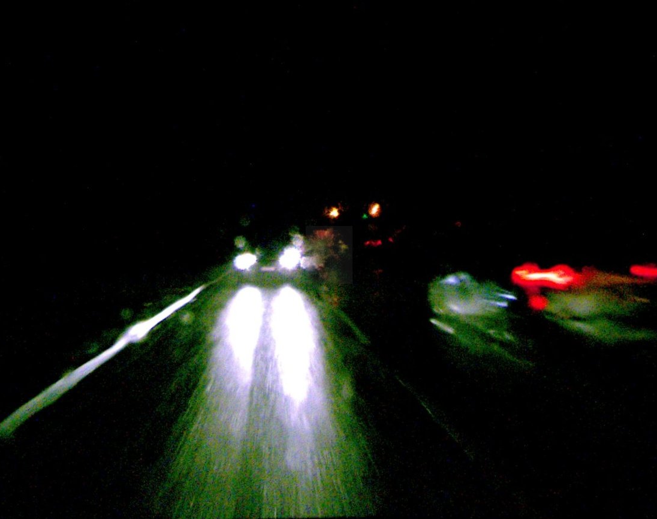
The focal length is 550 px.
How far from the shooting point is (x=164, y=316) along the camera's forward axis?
11291 mm

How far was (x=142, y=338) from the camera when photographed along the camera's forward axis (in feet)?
30.1

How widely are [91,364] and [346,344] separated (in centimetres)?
378

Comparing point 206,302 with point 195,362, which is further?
point 206,302

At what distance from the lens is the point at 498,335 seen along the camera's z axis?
22.5ft

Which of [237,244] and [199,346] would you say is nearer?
[199,346]

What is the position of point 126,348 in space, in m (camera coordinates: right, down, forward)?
(-3.08, 1.36, 8.10)

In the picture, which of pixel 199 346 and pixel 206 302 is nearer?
pixel 199 346

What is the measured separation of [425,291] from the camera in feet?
55.2

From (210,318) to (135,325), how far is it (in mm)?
2166

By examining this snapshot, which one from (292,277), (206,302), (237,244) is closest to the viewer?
(206,302)

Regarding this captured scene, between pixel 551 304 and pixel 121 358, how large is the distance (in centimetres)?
570

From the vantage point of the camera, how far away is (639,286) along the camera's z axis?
4.87m

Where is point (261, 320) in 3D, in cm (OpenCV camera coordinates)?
(-138, 126, 1107)

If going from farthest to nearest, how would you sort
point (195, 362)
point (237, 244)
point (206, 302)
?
point (237, 244), point (206, 302), point (195, 362)

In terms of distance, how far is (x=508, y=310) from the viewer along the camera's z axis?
6508 millimetres

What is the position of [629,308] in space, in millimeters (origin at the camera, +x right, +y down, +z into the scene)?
(2550, 413, 4925)

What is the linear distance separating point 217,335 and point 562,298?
19.4 feet

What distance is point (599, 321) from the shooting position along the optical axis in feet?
16.2

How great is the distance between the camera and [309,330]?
32.2 ft

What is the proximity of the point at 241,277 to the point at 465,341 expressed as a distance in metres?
16.2

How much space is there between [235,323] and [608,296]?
7248 millimetres

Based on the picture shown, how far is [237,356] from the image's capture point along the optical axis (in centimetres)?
780
